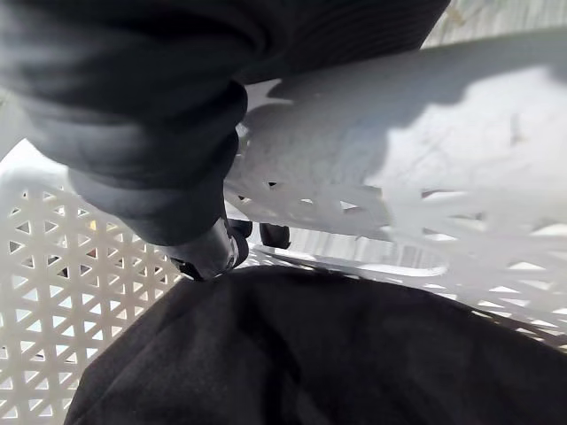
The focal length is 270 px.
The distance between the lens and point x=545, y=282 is 0.07 meters.
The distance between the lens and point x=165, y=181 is 0.06 meters.
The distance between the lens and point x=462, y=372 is 0.12 meters.
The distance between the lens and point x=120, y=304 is 0.18 meters.
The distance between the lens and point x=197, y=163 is 0.06 meters.
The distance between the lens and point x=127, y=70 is 0.04 meters.
